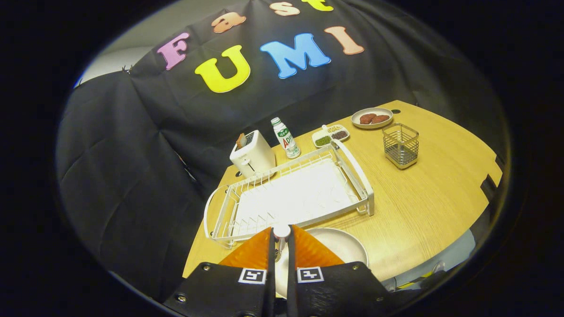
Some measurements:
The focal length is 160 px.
(1) Which of the two, the point at (401, 177) or the rack located at (289, 194), is further from the camera?
A: the rack located at (289, 194)
B: the point at (401, 177)
Solution: A
(2) the depth at the dish located at (372, 118)?
A: 22.8 in
B: 15.0 in
Solution: A
(3) how far apart the rack located at (289, 194) and the dish located at (372, 118)
A: 206.0 in
B: 20.3 in
C: 95.1 in
D: 43.9 in
Solution: B
(4) Compute the norm of the vector from the point at (293, 54) to the point at (381, 260).
A: 40.3 in
B: 75.1 in
Solution: A
